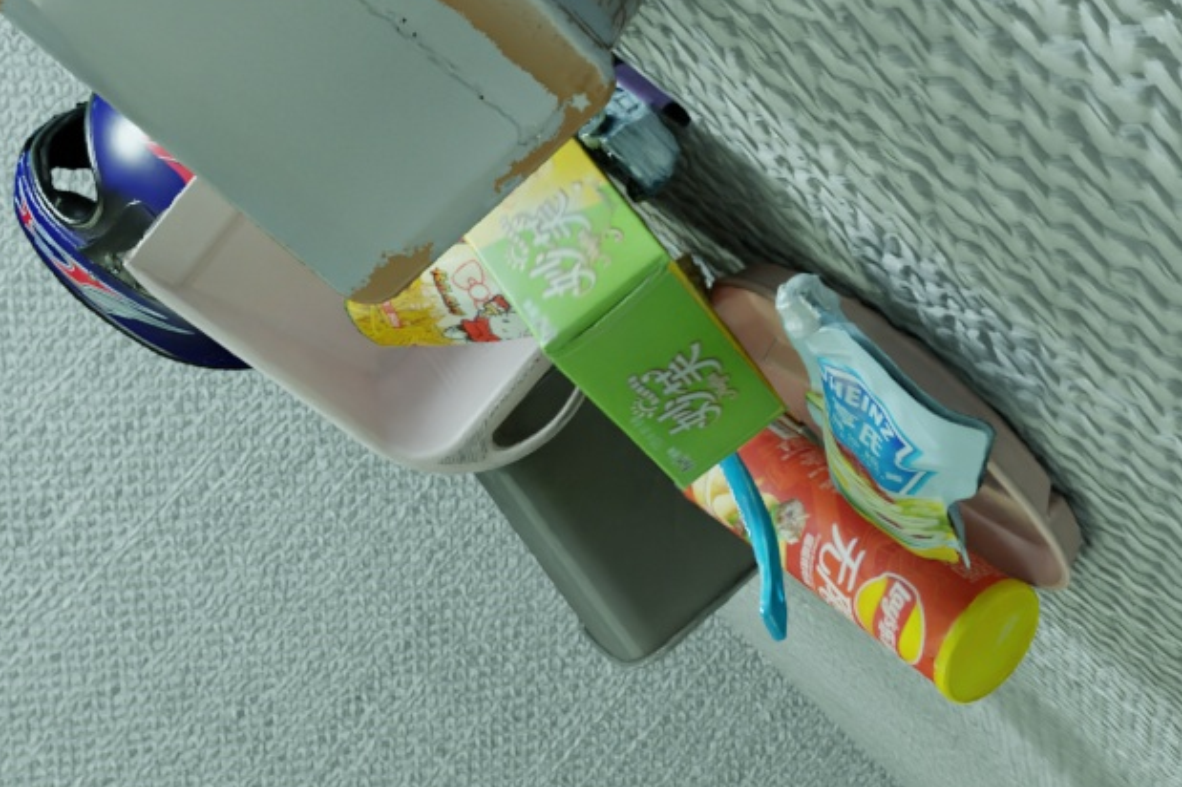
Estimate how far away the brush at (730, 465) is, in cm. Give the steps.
Edges: (681, 261), (787, 636)
Real size across the view ~ 20.1 cm
Size in the image = sqrt((787 - 681)**2 + (636 - 261)**2) = 390 px
Focal length ~ 1750 px
Depth = focal length * real size / size in the image = 1750 * 20.1 / 390 = 90.2 cm
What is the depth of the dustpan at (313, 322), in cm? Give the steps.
Edges: (136, 246), (545, 443)
Real size across the view ~ 30.2 cm
Size in the image = sqrt((545 - 136)**2 + (443 - 246)**2) = 454 px
Depth = focal length * real size / size in the image = 1750 * 30.2 / 454 = 116.4 cm
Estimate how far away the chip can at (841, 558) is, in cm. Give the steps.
Edges: (739, 450), (1017, 663)
Real size across the view ~ 18.9 cm
Size in the image = sqrt((1017 - 739)**2 + (663 - 450)**2) = 350 px
Depth = focal length * real size / size in the image = 1750 * 18.9 / 350 = 94.5 cm
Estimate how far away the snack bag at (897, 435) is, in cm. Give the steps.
Edges: (794, 275), (966, 562)
Real size across the view ~ 14.4 cm
Size in the image = sqrt((966 - 794)**2 + (562 - 275)**2) = 335 px
Depth = focal length * real size / size in the image = 1750 * 14.4 / 335 = 75.2 cm
